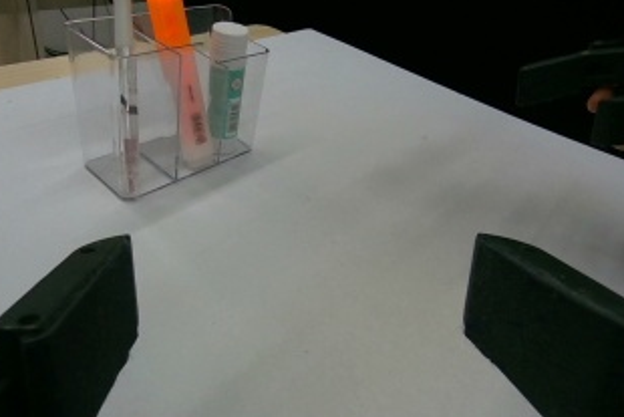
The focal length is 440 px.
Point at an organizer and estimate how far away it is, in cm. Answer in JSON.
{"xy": [143, 129], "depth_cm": 27.3}
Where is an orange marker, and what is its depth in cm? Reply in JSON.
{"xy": [192, 113], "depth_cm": 29.6}
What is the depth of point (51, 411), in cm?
6.7
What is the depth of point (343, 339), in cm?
24.4
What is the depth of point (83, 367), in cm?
7.6
